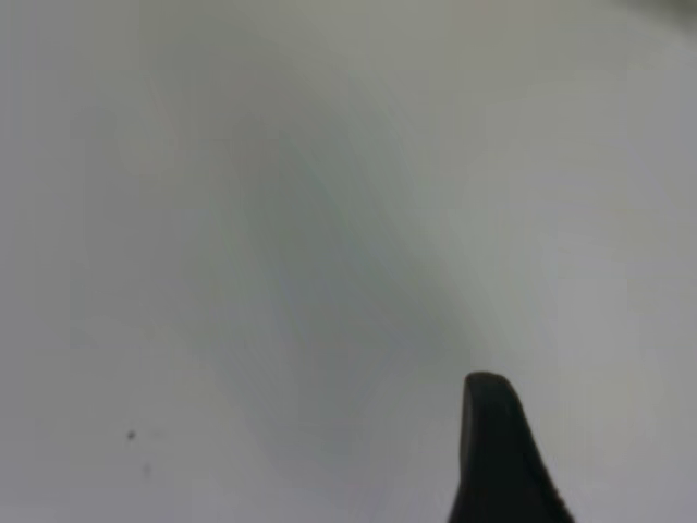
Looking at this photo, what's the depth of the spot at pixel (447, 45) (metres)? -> 0.383 metres
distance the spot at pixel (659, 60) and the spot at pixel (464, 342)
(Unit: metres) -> 0.190 metres
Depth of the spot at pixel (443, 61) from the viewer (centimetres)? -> 38.3 centimetres
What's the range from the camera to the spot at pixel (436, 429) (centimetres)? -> 37.7 centimetres
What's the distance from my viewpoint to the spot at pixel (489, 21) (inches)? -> 15.0 inches
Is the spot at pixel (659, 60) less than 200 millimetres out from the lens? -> no
